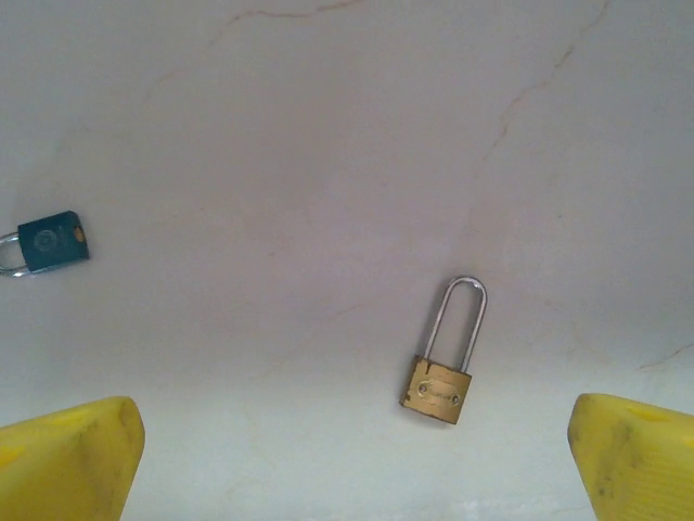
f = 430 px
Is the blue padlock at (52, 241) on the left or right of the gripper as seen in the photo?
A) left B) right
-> A
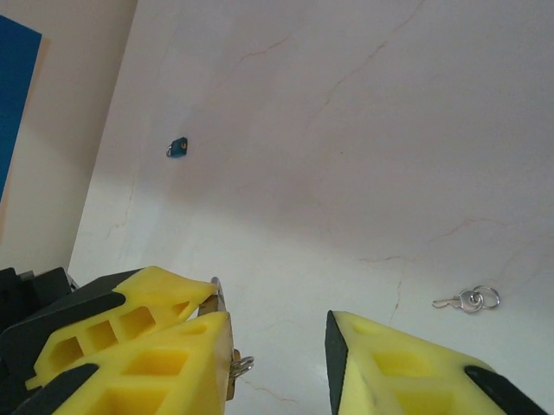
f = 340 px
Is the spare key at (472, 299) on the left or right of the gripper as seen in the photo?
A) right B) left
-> A
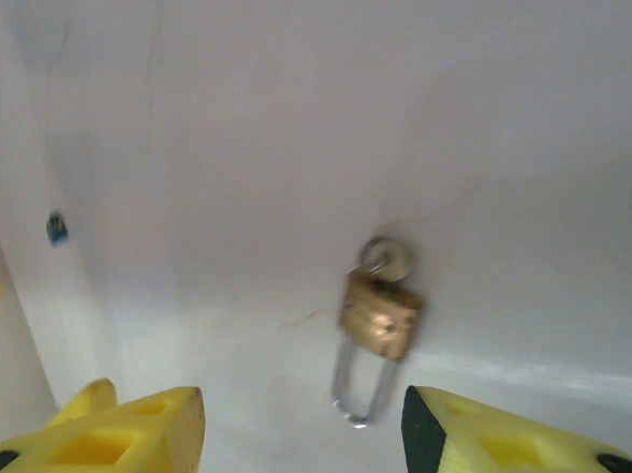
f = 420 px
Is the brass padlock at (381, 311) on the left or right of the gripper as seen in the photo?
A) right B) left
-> A
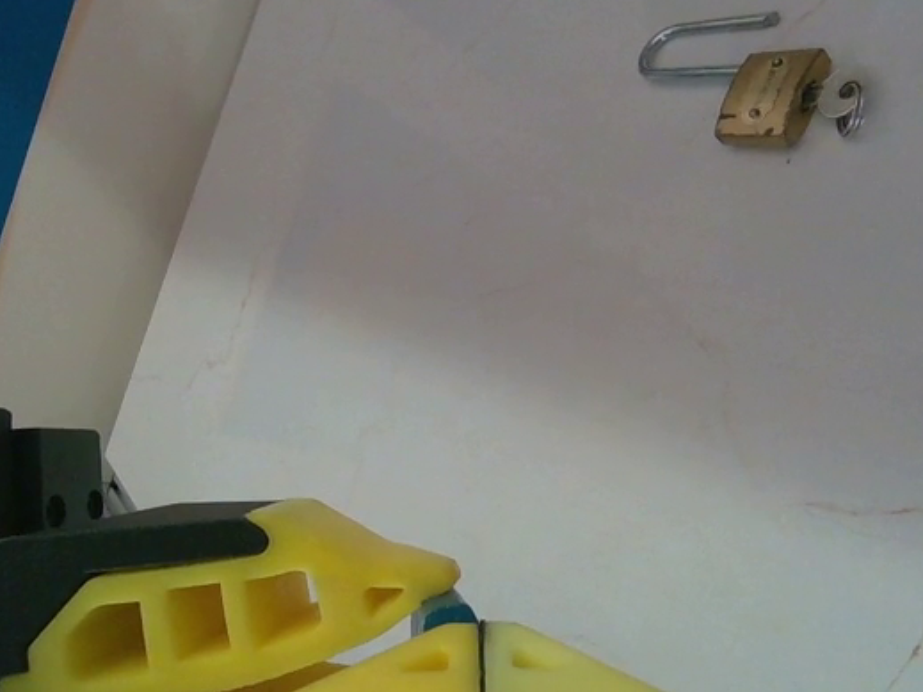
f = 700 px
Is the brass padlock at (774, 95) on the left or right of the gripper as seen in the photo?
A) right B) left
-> A
